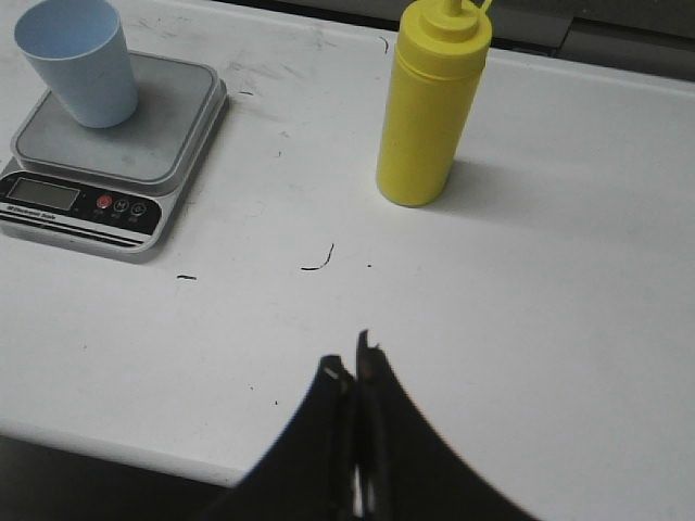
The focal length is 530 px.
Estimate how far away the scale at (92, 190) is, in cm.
45.9
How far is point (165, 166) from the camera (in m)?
0.438
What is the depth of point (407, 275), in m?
0.439
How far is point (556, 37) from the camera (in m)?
0.576
